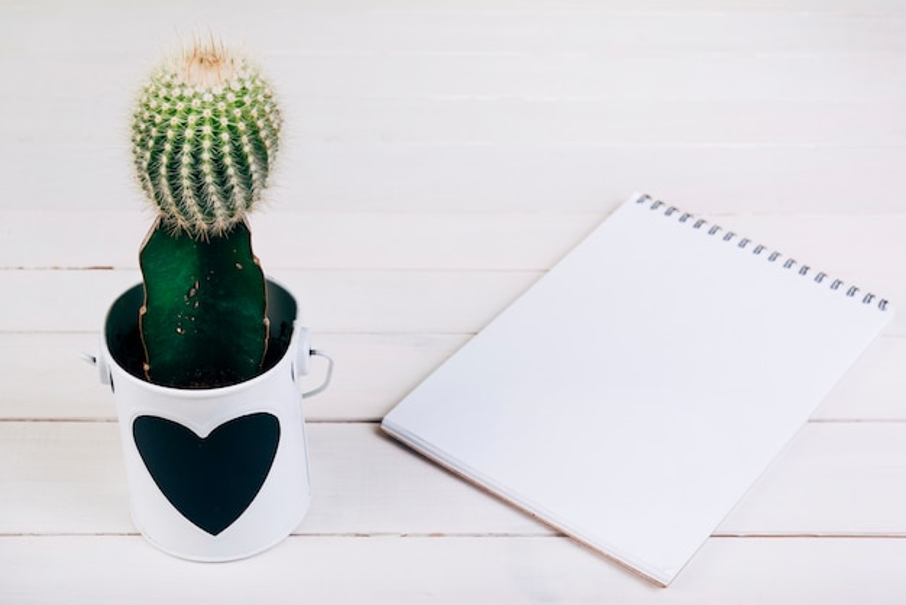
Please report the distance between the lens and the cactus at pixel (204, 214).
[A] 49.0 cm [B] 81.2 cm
B
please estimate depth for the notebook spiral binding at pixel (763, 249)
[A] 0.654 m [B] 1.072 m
B
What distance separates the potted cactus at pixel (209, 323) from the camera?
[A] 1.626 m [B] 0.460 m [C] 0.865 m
C
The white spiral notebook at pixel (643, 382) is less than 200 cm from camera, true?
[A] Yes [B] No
A
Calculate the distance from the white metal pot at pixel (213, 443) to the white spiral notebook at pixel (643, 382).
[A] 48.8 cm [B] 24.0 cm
B
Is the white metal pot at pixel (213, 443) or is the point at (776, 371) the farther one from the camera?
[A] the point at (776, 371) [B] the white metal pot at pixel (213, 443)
A
